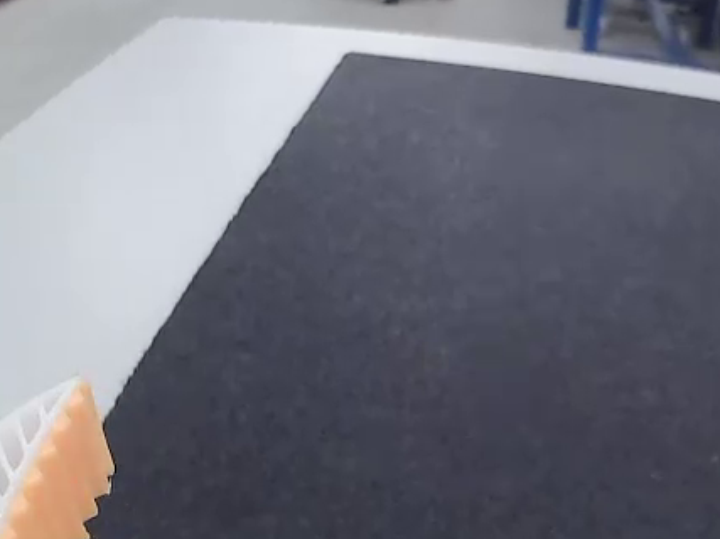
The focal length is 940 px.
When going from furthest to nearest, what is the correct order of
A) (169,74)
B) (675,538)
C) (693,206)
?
1. (169,74)
2. (693,206)
3. (675,538)

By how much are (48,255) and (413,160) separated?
30.3 centimetres

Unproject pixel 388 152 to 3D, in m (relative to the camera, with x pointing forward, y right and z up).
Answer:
(0.740, 0.022, 0.093)

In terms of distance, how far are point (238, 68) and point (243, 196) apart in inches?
12.55

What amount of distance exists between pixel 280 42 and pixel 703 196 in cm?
52.4

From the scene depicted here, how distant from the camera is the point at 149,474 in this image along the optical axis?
39.5 cm

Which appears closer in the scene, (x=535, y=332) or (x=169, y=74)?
(x=535, y=332)

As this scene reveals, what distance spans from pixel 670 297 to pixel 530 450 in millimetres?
186

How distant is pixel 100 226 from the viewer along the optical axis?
0.609 meters

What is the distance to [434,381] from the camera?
46.9 cm

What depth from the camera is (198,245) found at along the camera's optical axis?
59.1cm

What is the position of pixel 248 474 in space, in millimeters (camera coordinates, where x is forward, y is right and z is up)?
(401, -51, -90)

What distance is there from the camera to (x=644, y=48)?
11.831 feet

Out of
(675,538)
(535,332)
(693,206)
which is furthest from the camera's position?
(693,206)

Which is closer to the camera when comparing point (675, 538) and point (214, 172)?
point (675, 538)

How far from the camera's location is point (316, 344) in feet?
1.627

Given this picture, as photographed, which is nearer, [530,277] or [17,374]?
[17,374]

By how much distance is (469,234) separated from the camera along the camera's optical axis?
61.9 centimetres

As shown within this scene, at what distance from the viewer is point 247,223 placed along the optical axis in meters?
0.620

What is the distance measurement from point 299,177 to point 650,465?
0.368 m

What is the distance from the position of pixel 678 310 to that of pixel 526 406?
14.8cm

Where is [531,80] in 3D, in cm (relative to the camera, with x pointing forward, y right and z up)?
(93.9, 17.6, 19.7)

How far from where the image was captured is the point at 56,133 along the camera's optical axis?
2.484 ft
